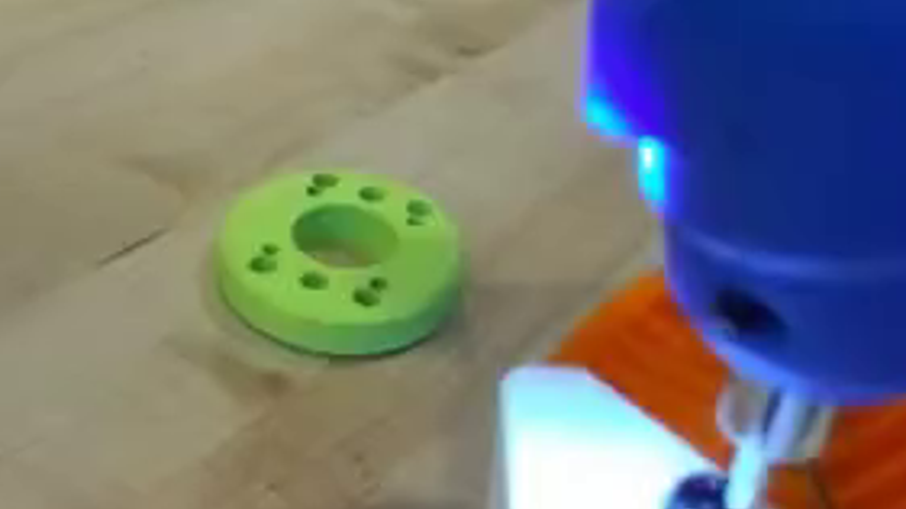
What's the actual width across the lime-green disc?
8.7 centimeters
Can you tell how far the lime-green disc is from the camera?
44.3 centimeters
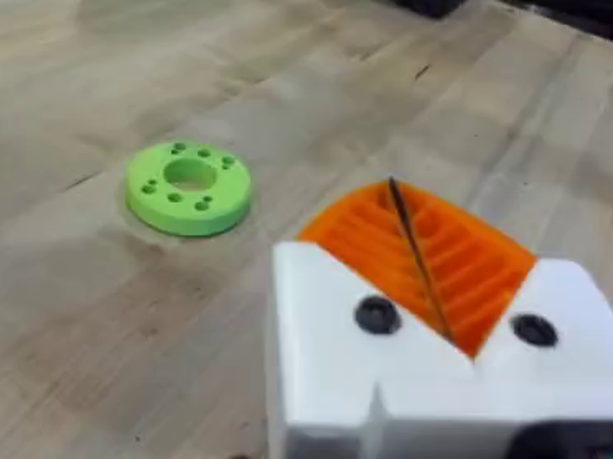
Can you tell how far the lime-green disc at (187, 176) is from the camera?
44.5 centimeters
